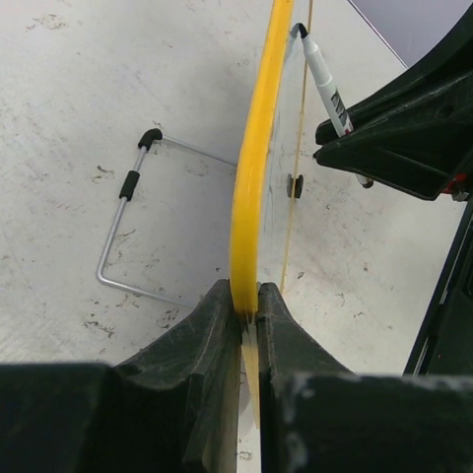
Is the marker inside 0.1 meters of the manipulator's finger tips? Nope.
